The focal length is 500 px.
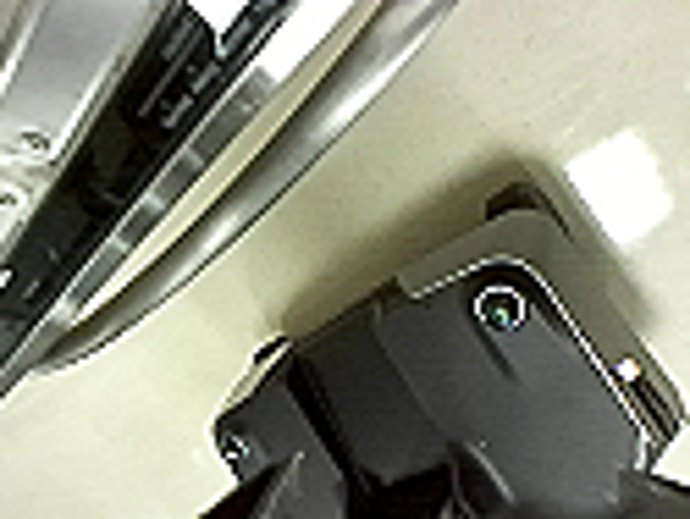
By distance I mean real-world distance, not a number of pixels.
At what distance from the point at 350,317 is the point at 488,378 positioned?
0.798 feet

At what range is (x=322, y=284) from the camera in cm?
102.0

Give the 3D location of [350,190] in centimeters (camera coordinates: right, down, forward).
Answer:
(1.1, -12.6, 91.0)

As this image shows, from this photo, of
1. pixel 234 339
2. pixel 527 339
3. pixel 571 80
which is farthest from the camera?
pixel 234 339

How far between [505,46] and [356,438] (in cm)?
63.6

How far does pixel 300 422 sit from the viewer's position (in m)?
0.782

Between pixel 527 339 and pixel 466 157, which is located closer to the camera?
pixel 527 339

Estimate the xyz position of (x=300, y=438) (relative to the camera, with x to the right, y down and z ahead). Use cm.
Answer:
(-6.8, 28.3, 79.3)

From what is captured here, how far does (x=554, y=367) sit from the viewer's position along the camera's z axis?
0.545 m

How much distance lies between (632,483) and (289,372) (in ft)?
2.403

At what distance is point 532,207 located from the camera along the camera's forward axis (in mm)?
666

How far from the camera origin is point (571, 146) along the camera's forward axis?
72.0 cm

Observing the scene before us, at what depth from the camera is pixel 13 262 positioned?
299 mm

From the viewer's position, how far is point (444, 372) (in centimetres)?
62.2

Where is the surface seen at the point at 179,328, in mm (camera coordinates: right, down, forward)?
(-408, 172, 1276)

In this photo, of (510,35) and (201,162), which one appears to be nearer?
(201,162)

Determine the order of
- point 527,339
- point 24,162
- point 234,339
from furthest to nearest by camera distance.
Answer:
point 234,339
point 527,339
point 24,162

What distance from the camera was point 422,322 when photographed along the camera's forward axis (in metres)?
0.619

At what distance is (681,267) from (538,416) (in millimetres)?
354

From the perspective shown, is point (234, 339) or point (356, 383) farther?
point (234, 339)

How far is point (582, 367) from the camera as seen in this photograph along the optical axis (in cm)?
52.8

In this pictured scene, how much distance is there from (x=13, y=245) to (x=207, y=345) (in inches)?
39.49

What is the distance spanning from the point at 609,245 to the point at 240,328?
2.639ft
